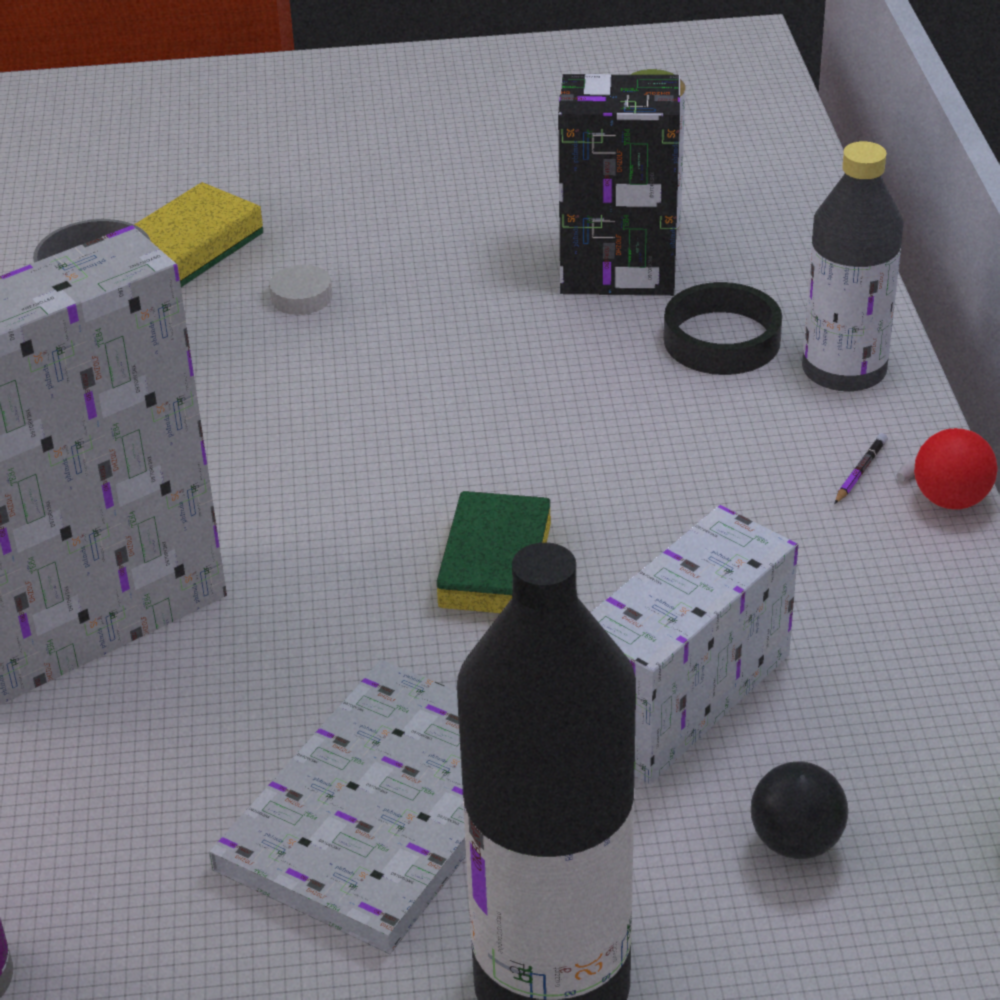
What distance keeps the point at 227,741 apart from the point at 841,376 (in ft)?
1.82

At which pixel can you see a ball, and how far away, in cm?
[955,468], 144.1 cm

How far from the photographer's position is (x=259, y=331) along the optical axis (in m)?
1.67

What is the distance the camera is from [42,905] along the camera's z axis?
4.031 ft

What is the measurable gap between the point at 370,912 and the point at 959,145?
823 mm

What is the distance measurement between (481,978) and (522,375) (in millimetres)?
590

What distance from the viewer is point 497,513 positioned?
1.45m

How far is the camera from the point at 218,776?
1.30m

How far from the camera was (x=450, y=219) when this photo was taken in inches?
70.39

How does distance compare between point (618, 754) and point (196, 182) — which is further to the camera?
point (196, 182)

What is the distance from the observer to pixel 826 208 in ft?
4.97

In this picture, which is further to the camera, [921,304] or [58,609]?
[921,304]

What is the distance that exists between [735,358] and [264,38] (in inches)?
34.52

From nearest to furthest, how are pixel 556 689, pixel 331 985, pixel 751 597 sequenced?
1. pixel 556 689
2. pixel 331 985
3. pixel 751 597

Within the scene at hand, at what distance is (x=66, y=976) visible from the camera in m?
1.19

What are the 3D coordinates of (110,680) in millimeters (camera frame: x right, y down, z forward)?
(-254, 118, 1371)

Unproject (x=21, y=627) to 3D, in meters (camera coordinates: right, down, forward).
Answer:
(-0.303, 0.081, 1.332)

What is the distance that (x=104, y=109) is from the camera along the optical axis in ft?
6.40

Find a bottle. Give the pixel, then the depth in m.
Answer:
(853, 276), 1.521 m
